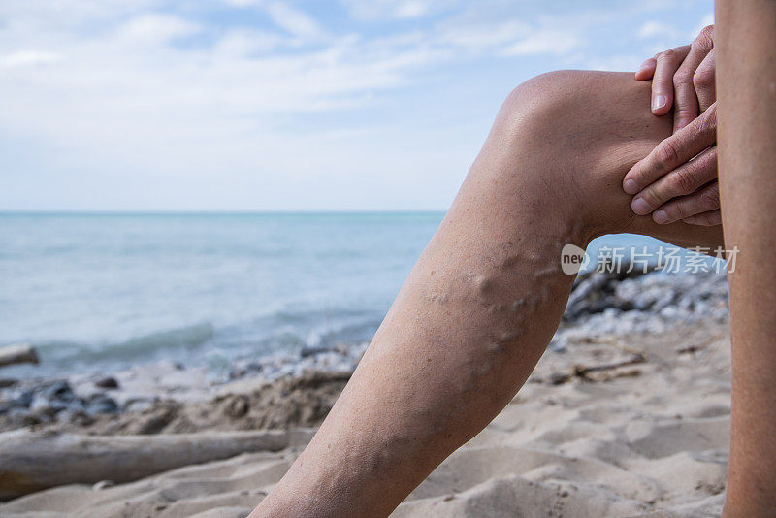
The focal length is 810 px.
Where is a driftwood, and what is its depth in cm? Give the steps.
Position in the image: (594, 369)
Endpoints: (549, 380), (644, 357)
Span in pixels = sqrt((644 - 549)^2 + (380 - 357)^2) = 98 px
Real span: about 40.0 cm
Distance = focal length * real span / span in pixels = 810 * 40.0 / 98 = 330.6 cm
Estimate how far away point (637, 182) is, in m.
1.258
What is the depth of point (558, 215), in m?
1.232
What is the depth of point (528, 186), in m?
1.240
